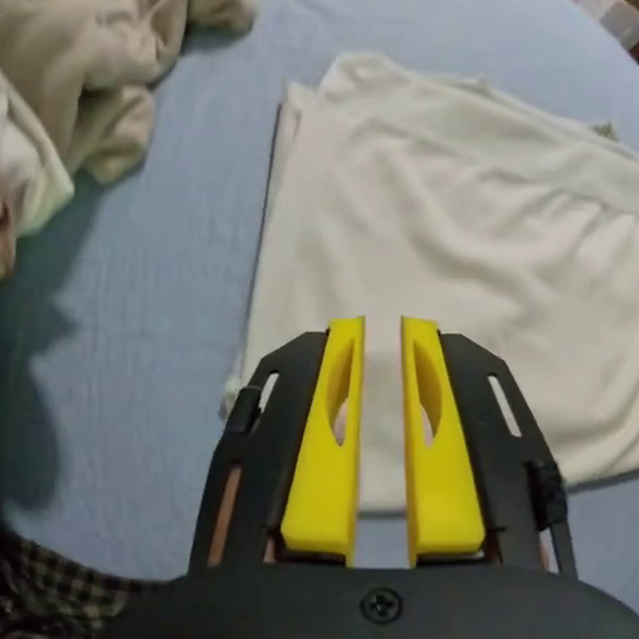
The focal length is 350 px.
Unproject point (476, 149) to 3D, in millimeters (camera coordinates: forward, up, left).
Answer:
(289, 162, -142)

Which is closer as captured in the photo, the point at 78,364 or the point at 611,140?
the point at 78,364

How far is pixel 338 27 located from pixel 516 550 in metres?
0.464

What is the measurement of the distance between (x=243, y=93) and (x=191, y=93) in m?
0.050

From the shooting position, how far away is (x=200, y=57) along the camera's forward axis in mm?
300

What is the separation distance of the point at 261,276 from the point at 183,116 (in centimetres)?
18.6

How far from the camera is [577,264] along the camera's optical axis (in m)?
0.274

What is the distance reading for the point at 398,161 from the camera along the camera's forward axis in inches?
10.83

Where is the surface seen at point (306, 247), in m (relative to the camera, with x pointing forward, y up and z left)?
(0.245, 0.050, 0.010)

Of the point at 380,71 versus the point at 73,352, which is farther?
the point at 380,71

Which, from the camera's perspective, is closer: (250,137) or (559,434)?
(559,434)

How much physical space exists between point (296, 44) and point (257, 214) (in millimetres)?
211

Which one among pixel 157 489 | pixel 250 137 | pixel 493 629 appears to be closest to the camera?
pixel 493 629

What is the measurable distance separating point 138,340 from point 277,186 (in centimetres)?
15.5

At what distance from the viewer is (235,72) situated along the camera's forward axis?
0.979 feet

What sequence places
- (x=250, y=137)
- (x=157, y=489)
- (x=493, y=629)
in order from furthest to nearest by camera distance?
(x=250, y=137), (x=157, y=489), (x=493, y=629)

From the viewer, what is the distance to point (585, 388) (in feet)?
0.801

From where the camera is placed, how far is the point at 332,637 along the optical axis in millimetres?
41

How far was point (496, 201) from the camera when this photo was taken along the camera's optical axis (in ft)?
0.919

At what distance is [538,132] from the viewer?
0.987 ft

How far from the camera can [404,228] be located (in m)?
0.264

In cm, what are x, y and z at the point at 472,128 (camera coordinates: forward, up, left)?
(29.2, 18.6, -14.1)

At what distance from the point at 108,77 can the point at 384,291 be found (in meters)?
0.273
